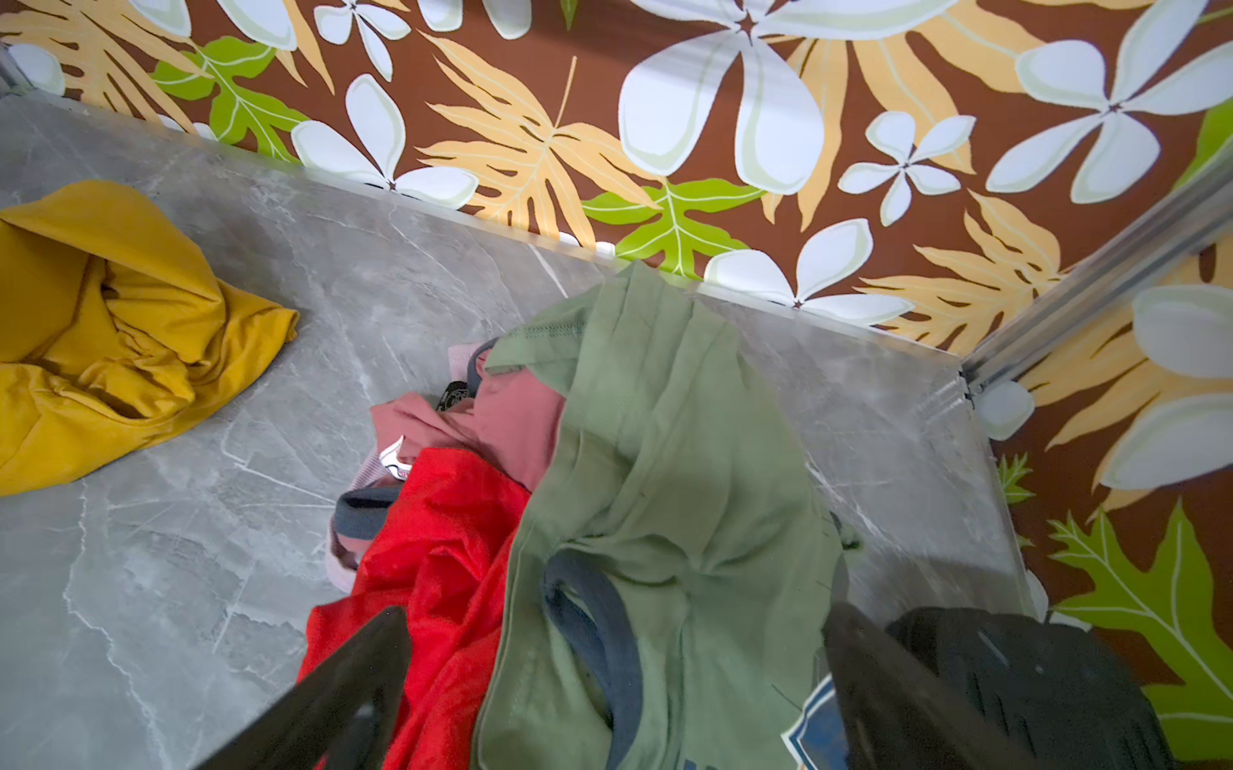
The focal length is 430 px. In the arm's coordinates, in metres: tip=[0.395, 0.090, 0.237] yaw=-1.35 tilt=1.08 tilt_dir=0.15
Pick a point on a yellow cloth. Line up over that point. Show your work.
Yellow cloth: pixel (135, 343)
Where the gripper would land: (572, 671)
Error right in the image: about -0.318 m
Error up in the image: about 0.186 m
Image right, in the arm's axes = (cos(yaw), sin(yaw)) = (cos(-1.35), sin(-1.35)) = (0.219, -0.976)
Image up, in the arm's axes = (-sin(yaw), cos(yaw)) = (0.976, 0.219)
Move = error right * image right + error up * image up = -0.318 * (0.219, -0.976) + 0.186 * (0.976, 0.219) = (0.112, 0.351) m
Target = tip + move = (0.395, 0.090) + (0.112, 0.351) = (0.507, 0.441) m
Length of the move = sqrt(0.112^2 + 0.351^2) = 0.368 m
Lined up before moving (within 0.02 m)? 0.368 >= 0.02, so no
